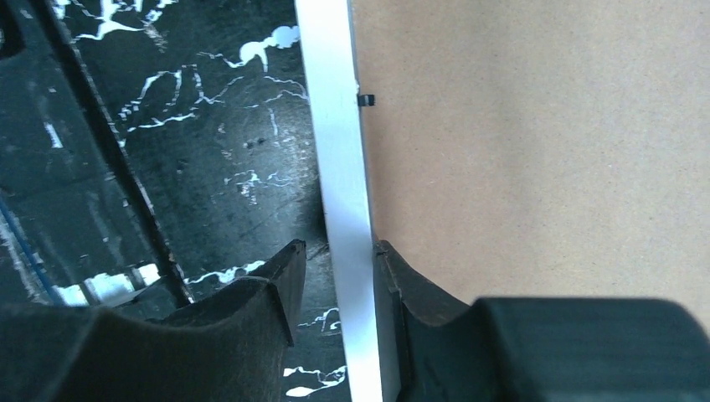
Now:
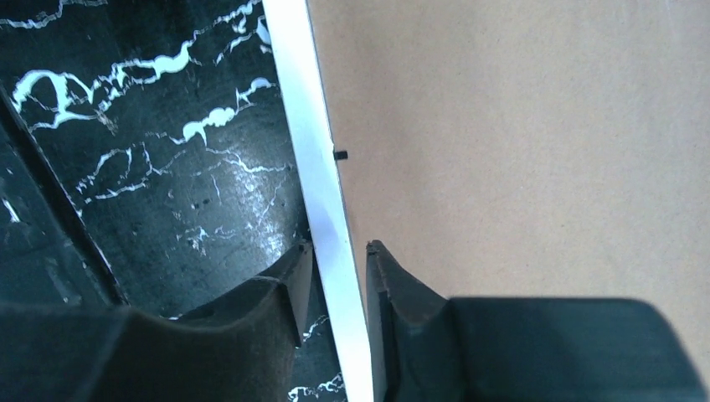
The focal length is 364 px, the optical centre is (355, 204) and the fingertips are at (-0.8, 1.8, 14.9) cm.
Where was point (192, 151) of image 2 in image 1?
[250, 77]
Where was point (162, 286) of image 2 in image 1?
[205, 235]
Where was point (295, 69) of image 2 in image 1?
out of view
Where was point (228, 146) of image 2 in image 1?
[291, 75]
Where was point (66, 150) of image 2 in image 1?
[110, 68]
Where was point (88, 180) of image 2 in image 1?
[132, 105]
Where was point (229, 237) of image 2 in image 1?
[284, 185]
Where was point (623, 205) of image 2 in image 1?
out of view
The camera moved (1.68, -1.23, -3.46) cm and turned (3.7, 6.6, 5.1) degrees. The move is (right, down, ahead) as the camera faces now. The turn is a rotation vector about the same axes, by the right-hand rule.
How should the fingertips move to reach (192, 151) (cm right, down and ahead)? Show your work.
Same point in image 1: (250, 77)
Lens distortion: small
With the camera's turn undone = (250, 77) rotated by (-3.7, -6.6, -5.1) degrees = (195, 110)
Shift in y = 110 - 151 = -41 px
Pixels from centre = 110 - 204 = -94 px
Depth = (focal length × move down - pixels from centre × move ahead) / shift = (364 × (-1.23) - (-94) × (-3.46)) / (-41) = (-447.72 - 325.24) / (-41) = -772.96 / (-41) = 18.9 cm
Right of the camera = (x - centre x) × depth / focal length = (192 - 355) × 18.9 / 364 = -8.5 cm
Down from the camera = (y - centre y) × depth / focal length = (151 - 204) × 18.9 / 364 = -2.8 cm
Offset = (right, down, depth) - fingertips = (-8.5, -2.8, 18.9) - (-0.8, 1.8, 14.9) = (-7.7, -4.6, 4.0) cm
If I closed now, would that point be between the fingertips? no
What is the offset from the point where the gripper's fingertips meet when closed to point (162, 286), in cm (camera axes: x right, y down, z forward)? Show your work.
Same point in image 1: (205, 235)
Lens distortion: small
With the camera's turn undone = (205, 235) rotated by (-3.7, -6.6, -5.1) degrees = (156, 277)
Shift in y = 277 - 286 = -9 px, too small to triangulate
Estimated depth ≈ 20.3 cm
Right of the camera = (x - centre x) × depth / focal length = (162 - 355) × 20.3 / 364 = -10.8 cm
Down from the camera = (y - centre y) × depth / focal length = (286 - 204) × 20.3 / 364 = 4.6 cm
Offset = (right, down, depth) - fingertips = (-10.8, 4.6, 20.3) - (-0.8, 1.8, 14.9) = (-10.0, 2.8, 5.4) cm
If I closed now, would that point be between the fingertips? no
